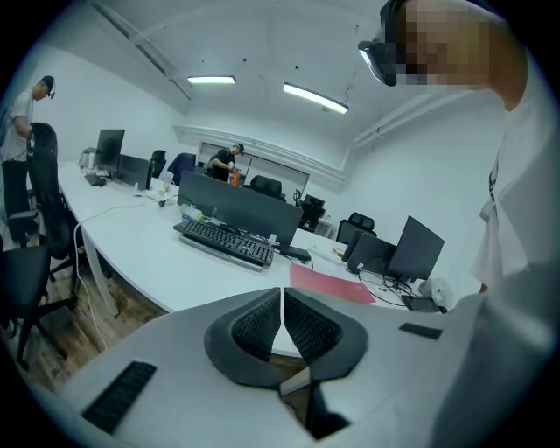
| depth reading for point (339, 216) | 3.27 meters |
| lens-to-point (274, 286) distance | 0.44 meters |
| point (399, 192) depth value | 1.55 meters |
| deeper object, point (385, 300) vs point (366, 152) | point (366, 152) |
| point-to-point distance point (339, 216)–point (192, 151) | 4.78 meters |
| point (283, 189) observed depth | 3.82 meters |
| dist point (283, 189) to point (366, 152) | 2.45 meters |
